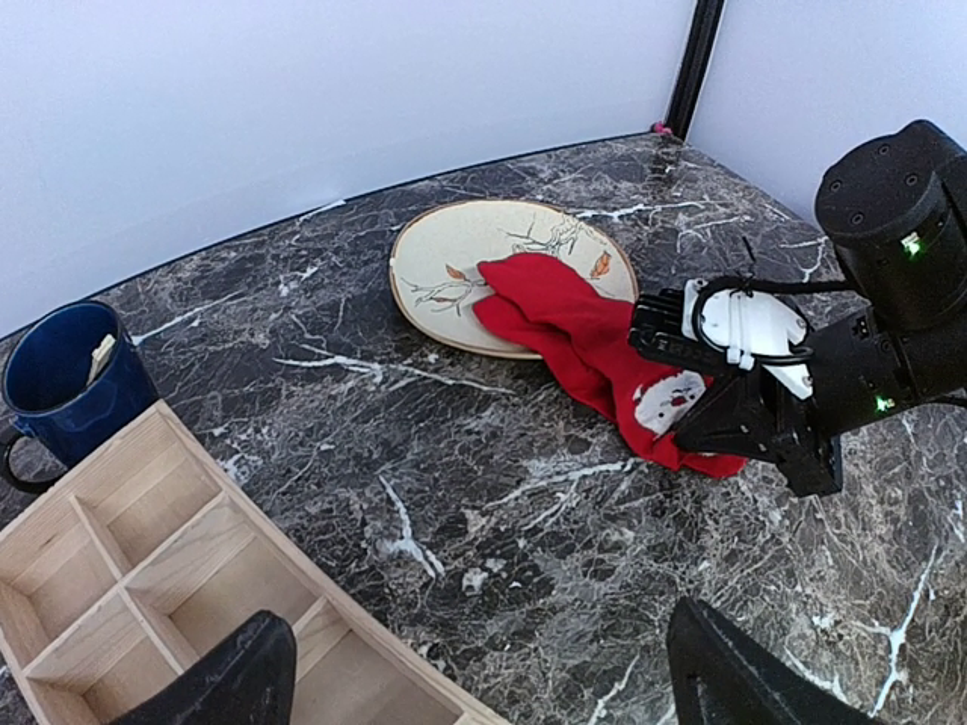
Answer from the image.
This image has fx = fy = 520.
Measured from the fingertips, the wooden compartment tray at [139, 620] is 18.5 cm away.
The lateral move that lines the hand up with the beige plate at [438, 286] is 2.7 cm to the left.
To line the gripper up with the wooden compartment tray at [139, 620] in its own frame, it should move 15.0 cm to the left and 9.2 cm down.
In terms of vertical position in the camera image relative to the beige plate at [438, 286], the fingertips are further down.
